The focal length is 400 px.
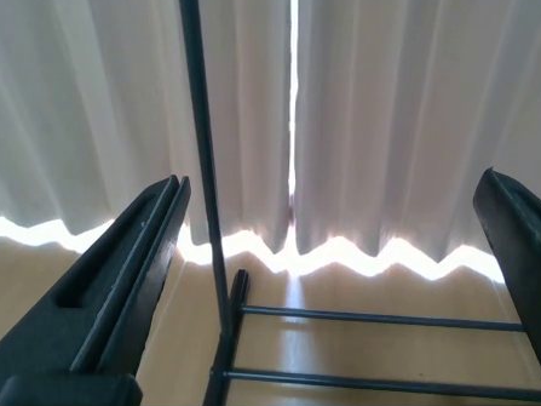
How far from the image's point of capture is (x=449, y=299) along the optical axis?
2.982ft

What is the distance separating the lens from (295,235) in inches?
39.58

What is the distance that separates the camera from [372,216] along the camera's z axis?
938 millimetres

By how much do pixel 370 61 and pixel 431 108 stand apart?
16.3cm

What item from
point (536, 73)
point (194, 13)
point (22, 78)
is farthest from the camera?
point (22, 78)

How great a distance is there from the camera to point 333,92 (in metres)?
0.793

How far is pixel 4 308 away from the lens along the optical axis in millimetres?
954

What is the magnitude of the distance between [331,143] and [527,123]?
16.09 inches

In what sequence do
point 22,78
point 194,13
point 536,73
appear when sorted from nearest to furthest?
1. point 194,13
2. point 536,73
3. point 22,78

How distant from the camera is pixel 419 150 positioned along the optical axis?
84.0 centimetres

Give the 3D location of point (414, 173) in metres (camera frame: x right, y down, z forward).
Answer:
(0.329, -0.068, 0.877)

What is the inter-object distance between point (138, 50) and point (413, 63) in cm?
54.2

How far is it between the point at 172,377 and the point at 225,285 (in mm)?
230

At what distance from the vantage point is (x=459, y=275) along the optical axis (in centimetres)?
96.6

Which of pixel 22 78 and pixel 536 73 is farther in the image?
pixel 22 78

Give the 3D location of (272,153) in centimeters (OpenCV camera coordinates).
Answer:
(0.5, -11.3, 88.4)

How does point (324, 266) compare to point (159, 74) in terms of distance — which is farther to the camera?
point (324, 266)

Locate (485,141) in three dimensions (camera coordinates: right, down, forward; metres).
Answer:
(0.447, -0.129, 0.780)

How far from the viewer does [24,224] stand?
115.6cm

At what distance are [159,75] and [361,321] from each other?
0.692 m

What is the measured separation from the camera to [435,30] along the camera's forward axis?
69.7cm

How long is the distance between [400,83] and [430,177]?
244 millimetres

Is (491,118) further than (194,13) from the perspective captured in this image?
Yes
